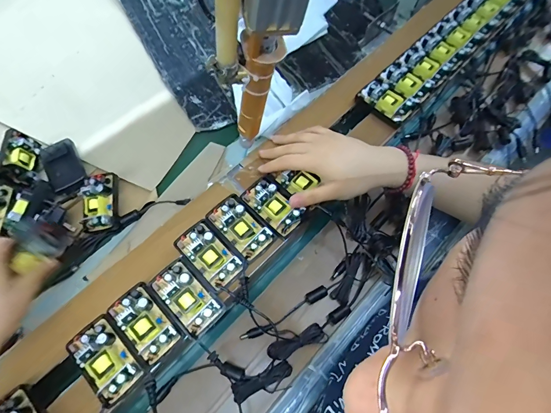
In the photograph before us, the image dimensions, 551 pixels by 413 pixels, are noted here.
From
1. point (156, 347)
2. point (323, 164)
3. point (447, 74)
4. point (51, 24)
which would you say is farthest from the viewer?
point (51, 24)

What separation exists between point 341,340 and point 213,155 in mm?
317

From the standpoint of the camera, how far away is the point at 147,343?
325mm

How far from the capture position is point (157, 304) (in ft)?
1.15

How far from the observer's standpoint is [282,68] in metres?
0.57

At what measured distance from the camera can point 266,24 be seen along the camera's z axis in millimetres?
222

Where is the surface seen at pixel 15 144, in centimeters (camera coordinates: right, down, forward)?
(-37.0, -8.8, 45.1)

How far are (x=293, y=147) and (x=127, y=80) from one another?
0.36 m

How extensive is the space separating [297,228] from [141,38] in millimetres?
474

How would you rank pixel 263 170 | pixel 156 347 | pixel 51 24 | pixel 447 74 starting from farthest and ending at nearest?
pixel 51 24 → pixel 447 74 → pixel 263 170 → pixel 156 347

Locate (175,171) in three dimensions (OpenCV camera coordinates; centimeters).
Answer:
(-15.6, -5.5, 49.4)

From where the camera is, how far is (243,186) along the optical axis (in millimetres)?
425

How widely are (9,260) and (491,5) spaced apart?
795 millimetres

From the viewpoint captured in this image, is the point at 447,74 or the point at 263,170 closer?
the point at 263,170

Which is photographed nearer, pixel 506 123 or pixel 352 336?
pixel 352 336

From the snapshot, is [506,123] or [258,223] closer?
[258,223]

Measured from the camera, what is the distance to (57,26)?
60.0 centimetres

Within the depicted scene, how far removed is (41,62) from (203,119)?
31.8 cm

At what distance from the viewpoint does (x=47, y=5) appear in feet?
2.04

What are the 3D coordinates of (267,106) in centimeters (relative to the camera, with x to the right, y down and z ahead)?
(-1.3, -16.4, 52.0)

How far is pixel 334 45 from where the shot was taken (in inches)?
23.57

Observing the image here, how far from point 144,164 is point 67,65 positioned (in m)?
0.25

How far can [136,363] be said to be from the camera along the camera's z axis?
32.8 centimetres
